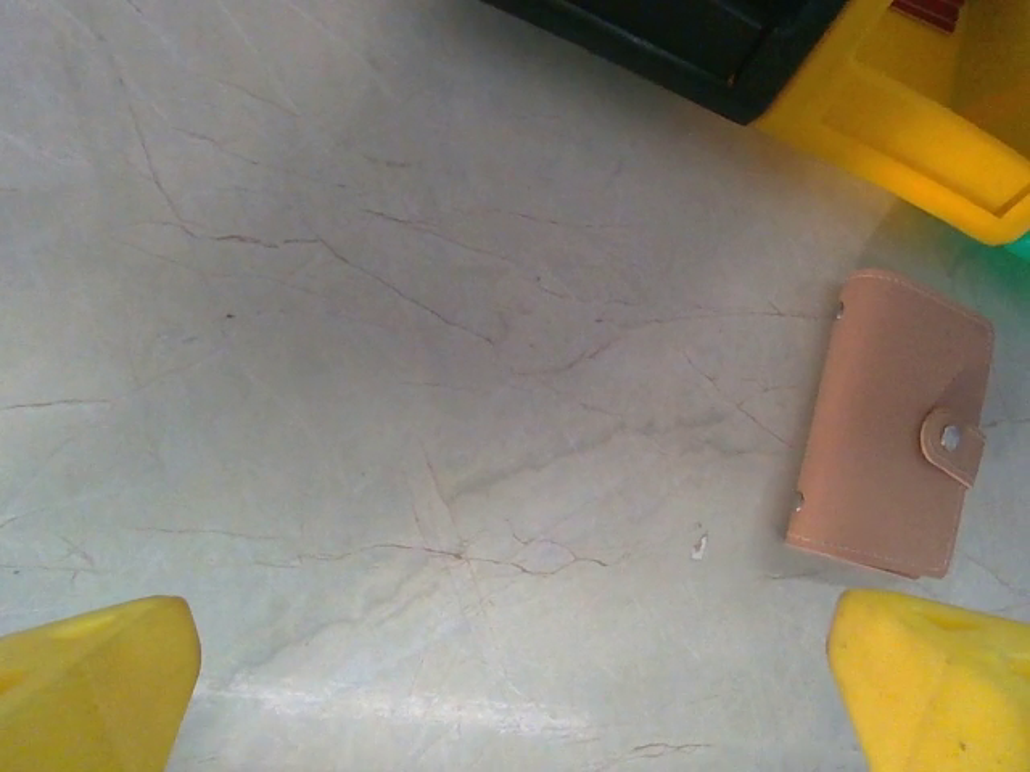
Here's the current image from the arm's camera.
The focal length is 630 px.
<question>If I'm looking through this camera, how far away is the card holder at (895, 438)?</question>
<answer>22.7 cm</answer>
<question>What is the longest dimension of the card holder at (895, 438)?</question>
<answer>10.4 cm</answer>
